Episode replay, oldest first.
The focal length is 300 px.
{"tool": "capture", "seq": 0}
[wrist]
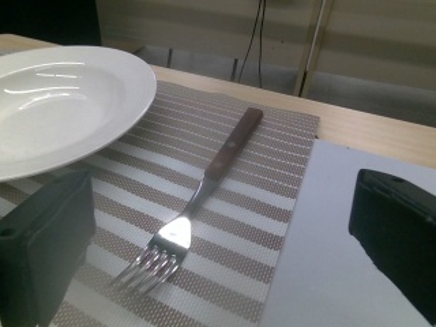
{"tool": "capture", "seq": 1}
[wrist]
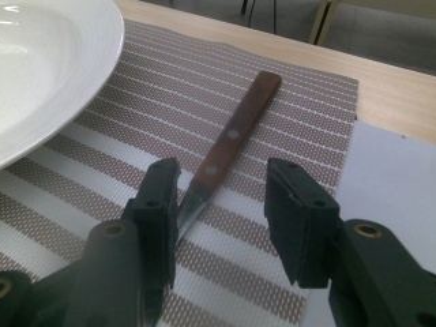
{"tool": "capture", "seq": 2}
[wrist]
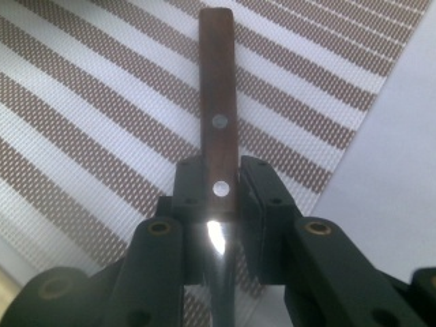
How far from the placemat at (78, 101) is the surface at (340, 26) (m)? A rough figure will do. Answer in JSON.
{"estimate_m": 0.13}
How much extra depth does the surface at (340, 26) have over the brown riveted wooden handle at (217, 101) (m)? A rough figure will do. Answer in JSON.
{"estimate_m": 0.05}
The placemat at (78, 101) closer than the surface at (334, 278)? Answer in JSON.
{"estimate": false}
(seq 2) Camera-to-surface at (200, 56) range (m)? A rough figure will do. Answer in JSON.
{"estimate_m": 0.10}
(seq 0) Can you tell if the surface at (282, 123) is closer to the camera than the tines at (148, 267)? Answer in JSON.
{"estimate": false}
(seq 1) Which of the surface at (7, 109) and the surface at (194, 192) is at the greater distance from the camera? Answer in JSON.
{"estimate": "surface at (7, 109)"}
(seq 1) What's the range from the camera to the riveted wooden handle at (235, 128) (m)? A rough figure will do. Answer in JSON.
{"estimate_m": 0.16}
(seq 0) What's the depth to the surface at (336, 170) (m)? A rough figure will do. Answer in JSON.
{"estimate_m": 0.23}
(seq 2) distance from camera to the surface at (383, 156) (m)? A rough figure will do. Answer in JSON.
{"estimate_m": 0.12}
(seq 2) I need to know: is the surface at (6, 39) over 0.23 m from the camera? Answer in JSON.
{"estimate": false}
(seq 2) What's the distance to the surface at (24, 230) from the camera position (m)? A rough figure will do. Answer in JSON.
{"estimate_m": 0.10}
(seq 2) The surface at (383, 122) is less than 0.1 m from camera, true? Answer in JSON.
{"estimate": false}
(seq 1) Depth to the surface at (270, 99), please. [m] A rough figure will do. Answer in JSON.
{"estimate_m": 0.19}
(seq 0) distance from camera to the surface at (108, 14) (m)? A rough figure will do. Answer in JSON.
{"estimate_m": 1.45}
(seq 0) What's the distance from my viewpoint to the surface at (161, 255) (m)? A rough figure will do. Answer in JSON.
{"estimate_m": 0.17}
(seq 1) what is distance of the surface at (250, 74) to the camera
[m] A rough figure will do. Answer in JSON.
{"estimate_m": 0.21}
